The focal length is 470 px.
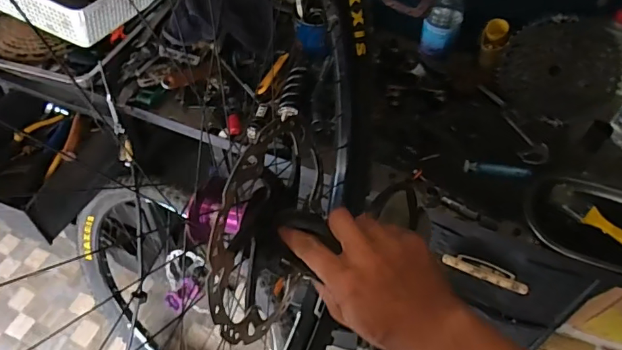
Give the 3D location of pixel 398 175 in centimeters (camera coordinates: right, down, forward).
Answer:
(14.8, 0.0, 78.4)

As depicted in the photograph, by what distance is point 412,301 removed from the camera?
1.226 ft

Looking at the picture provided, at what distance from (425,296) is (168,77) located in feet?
2.260

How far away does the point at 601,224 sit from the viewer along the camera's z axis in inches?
28.59

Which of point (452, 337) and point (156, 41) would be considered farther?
point (156, 41)

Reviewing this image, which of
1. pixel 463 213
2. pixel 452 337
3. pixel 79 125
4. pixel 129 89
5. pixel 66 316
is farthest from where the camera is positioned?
pixel 66 316

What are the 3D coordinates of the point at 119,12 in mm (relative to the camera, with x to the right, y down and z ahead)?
(-360, -307, 863)

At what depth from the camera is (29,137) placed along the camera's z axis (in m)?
1.152

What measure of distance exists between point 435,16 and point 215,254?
28.22 inches

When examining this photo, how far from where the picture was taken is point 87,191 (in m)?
1.071

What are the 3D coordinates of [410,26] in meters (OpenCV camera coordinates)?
(0.212, -0.315, 0.961)

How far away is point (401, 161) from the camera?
795 mm

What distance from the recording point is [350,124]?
26.45 inches

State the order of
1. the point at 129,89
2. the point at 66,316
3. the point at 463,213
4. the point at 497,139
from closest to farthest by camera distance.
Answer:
the point at 463,213 < the point at 497,139 < the point at 129,89 < the point at 66,316

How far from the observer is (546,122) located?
0.839 metres

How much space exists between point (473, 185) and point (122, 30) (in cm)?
73.9

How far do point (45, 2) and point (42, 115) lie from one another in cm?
47.0

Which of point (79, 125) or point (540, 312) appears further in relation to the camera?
point (79, 125)

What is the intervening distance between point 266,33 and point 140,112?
29.9 centimetres

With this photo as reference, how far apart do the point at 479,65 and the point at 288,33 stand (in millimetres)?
413

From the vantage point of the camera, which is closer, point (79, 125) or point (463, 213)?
point (463, 213)

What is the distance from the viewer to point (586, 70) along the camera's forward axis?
797mm

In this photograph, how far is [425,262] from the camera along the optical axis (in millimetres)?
381
